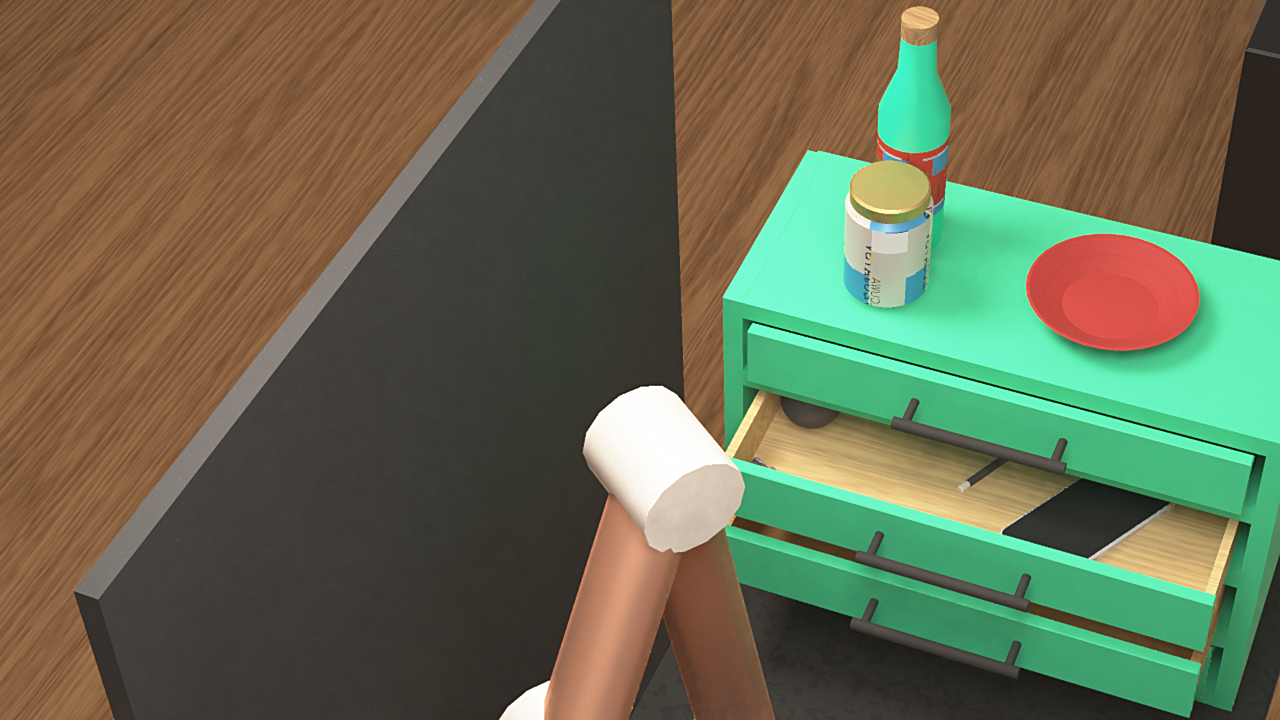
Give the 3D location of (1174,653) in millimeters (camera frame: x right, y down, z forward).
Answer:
(459, 252, 2025)

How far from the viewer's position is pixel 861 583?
6.667ft

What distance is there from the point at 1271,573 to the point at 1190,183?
1.999 metres

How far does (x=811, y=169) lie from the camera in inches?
83.68

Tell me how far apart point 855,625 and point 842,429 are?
19.1cm

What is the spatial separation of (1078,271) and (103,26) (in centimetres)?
291.2

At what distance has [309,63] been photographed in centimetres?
439.3

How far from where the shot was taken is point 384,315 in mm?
1889

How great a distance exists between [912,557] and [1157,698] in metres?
0.235

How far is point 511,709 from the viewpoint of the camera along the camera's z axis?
1.668 m

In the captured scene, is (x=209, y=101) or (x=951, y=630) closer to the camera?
(x=951, y=630)

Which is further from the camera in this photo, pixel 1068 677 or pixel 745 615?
pixel 1068 677

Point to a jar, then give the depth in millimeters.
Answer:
[888, 234], 1928 millimeters

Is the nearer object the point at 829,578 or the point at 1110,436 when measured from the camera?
the point at 1110,436

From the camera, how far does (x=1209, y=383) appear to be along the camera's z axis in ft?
6.289

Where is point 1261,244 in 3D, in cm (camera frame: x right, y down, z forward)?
(94.1, -17.5, 357.2)

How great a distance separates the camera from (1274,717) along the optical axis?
128.17 inches

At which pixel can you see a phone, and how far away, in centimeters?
(1087, 518), 201.9 centimeters

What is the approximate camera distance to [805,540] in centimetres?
213.1
